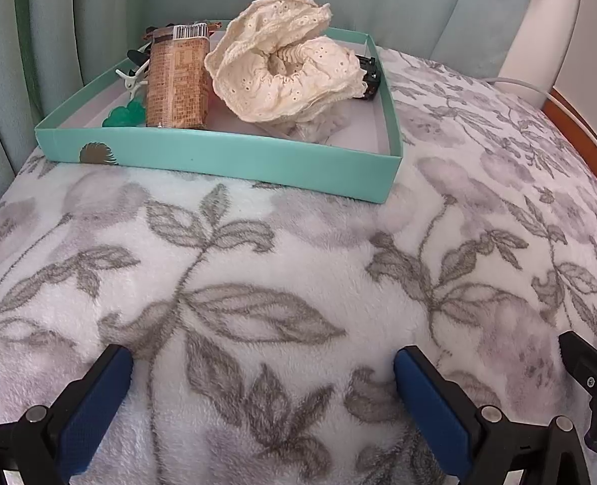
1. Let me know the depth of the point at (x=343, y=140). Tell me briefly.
Approximately 0.192 meters.
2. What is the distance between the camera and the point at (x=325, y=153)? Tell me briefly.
Depth: 0.136 meters.
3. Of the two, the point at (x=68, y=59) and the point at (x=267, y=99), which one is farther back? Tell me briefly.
The point at (x=68, y=59) is further.
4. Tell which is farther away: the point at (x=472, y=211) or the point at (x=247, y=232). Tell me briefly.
The point at (x=472, y=211) is more distant.
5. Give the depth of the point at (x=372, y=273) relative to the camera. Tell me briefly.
Roughly 0.131 meters from the viewpoint.
